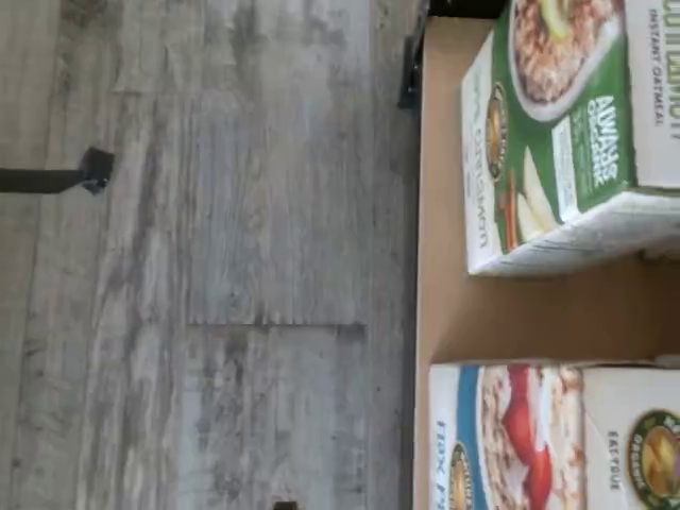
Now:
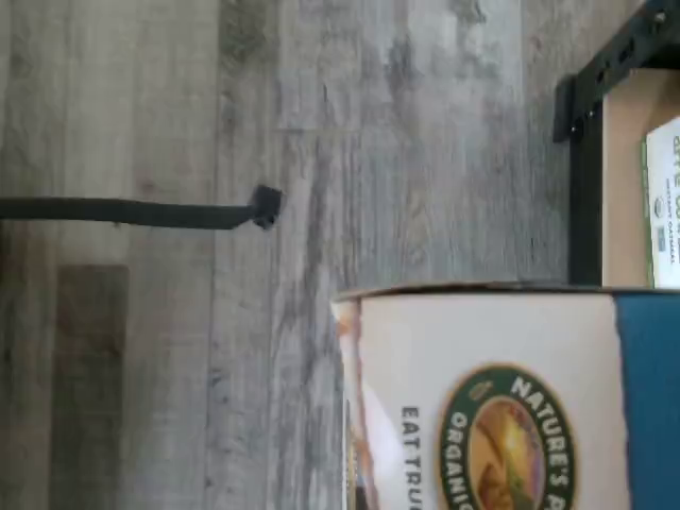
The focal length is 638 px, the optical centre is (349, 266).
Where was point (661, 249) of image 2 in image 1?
[468, 194]
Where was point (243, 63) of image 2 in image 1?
[84, 27]
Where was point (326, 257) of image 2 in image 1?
[159, 222]
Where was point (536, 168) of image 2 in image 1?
[381, 134]
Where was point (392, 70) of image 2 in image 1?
[236, 34]
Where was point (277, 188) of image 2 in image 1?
[110, 151]
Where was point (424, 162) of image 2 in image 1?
[266, 126]
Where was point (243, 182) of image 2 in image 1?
[75, 145]
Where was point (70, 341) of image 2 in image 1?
out of view
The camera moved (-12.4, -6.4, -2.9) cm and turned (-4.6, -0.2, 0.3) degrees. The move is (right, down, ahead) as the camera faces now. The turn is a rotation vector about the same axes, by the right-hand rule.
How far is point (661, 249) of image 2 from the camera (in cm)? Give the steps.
In image 1: (468, 194)
Lens distortion: small
Corrected for the turn = (468, 194) rotated by (4.6, 0.2, -0.3) degrees = (471, 141)
Shift in x = 471 − 661 = -190 px
Pixels from centre = 471 − 349 = 122 px
Depth = (focal length × move right − pixels from centre × move ahead) / shift = (638 × (-12.4) − 122 × (-2.9)) / (-190) = (-7911.2 − (-353.8)) / (-190) = -7557.4 / (-190) = 39.8 cm
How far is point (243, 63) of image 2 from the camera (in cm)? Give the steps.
In image 1: (84, 27)
Lens distortion: small
Corrected for the turn = (84, 27) rotated by (4.6, 0.2, -0.3) degrees = (76, -31)
Shift in x = 76 − 243 = -167 px
Pixels from centre = 76 − 349 = -273 px
Depth = (focal length × move right − pixels from centre × move ahead) / shift = (638 × (-12.4) − (-273) × (-2.9)) / (-167) = (-7911.2 − 791.7) / (-167) = -8702.9 / (-167) = 52.1 cm
